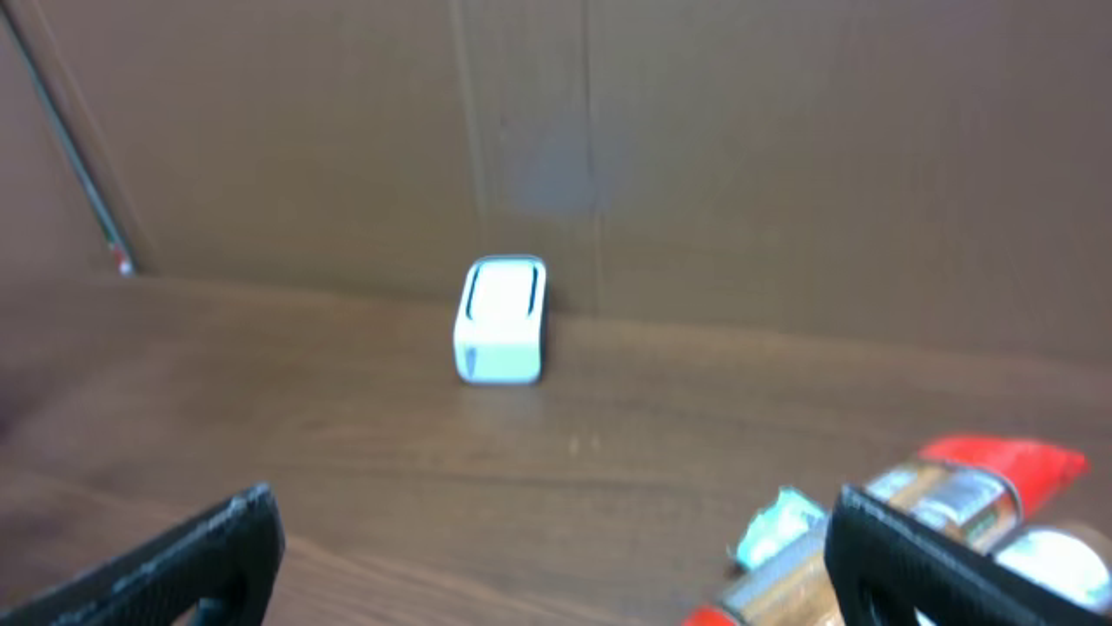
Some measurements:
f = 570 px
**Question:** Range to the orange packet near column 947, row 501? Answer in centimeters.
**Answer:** About 33.3 centimeters.

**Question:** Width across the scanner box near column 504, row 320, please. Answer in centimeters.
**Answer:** About 9.5 centimeters.

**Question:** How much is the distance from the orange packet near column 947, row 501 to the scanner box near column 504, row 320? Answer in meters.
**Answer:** About 0.392 meters.

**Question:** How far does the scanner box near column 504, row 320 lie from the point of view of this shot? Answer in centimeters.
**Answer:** About 58.3 centimeters.

